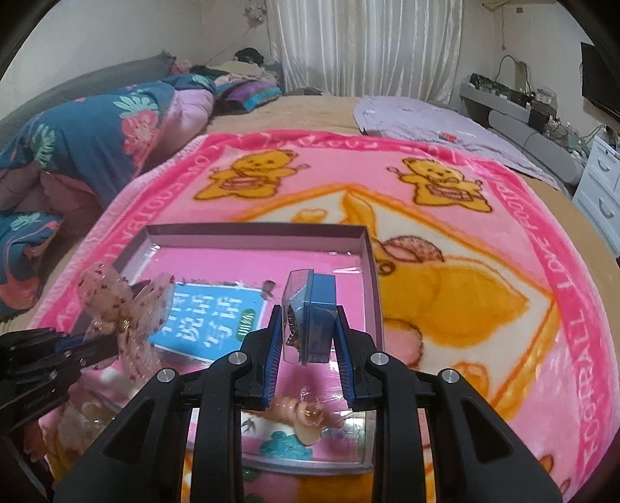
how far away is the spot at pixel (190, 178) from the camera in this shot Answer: It's 45.3 centimetres away.
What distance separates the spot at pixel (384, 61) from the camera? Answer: 173.4 centimetres or so.
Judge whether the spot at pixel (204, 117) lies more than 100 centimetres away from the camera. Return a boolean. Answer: false
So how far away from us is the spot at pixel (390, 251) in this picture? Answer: It's roughly 27.2 centimetres from the lens.
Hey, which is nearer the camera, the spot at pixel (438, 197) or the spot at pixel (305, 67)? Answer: The spot at pixel (438, 197) is nearer.
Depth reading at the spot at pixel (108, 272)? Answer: 12.7 centimetres.
